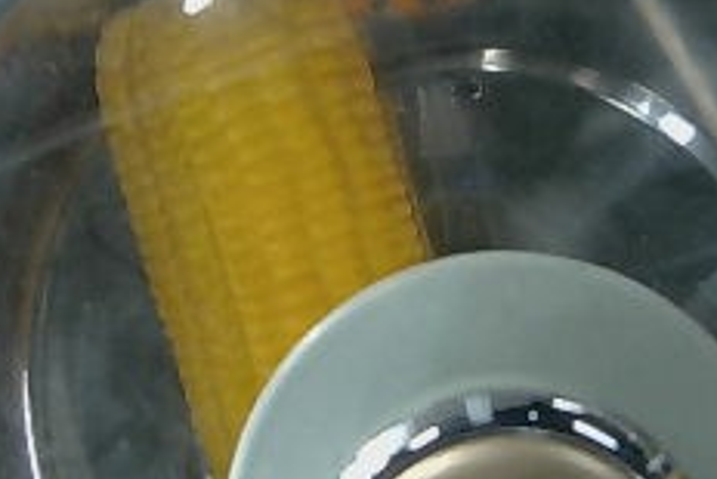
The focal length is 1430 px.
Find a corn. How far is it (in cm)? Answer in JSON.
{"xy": [248, 134], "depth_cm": 24.5}
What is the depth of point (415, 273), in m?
0.177
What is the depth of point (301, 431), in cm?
16.7
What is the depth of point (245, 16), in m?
0.245
